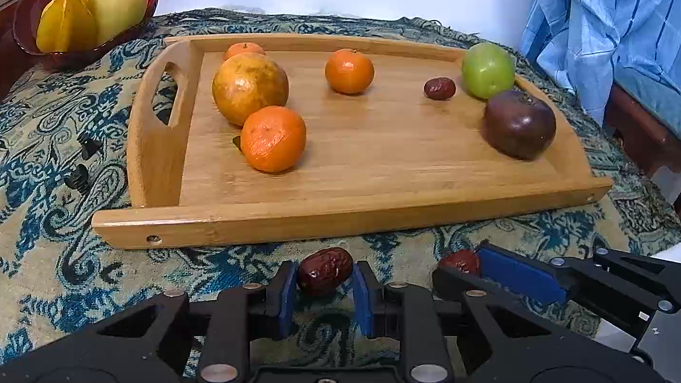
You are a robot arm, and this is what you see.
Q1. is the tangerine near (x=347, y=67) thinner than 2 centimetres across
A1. No.

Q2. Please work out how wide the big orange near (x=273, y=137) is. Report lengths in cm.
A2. Roughly 4 centimetres.

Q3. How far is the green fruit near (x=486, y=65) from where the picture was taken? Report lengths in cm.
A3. Roughly 31 centimetres.

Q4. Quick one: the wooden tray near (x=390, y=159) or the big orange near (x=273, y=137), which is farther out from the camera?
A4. The wooden tray.

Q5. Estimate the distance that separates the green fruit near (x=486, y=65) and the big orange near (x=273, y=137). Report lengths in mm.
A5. Roughly 232 millimetres.

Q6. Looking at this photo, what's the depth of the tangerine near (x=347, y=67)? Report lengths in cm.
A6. Roughly 28 centimetres.

